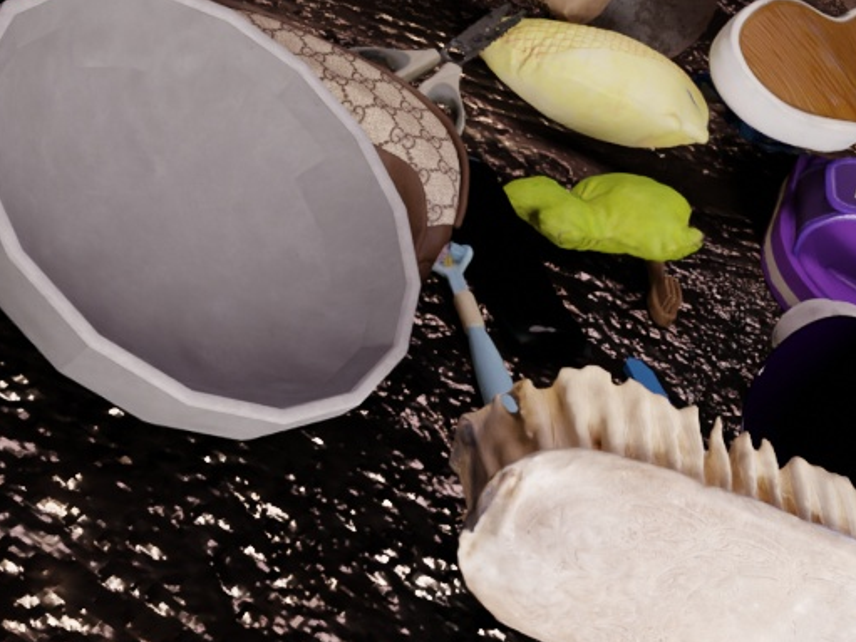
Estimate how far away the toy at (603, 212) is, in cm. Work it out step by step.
Edges: (511, 205), (702, 233)
True size ≈ 9.8 cm
Size in the image = sqrt((702 - 511)^2 + (233 - 205)^2) = 193 px
Focal length ≈ 1540 px
Distance from the camera = focal length * true size / size in the image = 1540 * 9.8 / 193 = 78.2 cm
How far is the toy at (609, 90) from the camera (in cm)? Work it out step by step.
Edges: (480, 53), (709, 138)
True size ≈ 15.2 cm
Size in the image = sqrt((709 - 480)^2 + (138 - 53)^2) = 244 px
Distance from the camera = focal length * true size / size in the image = 1540 * 15.2 / 244 = 95.9 cm
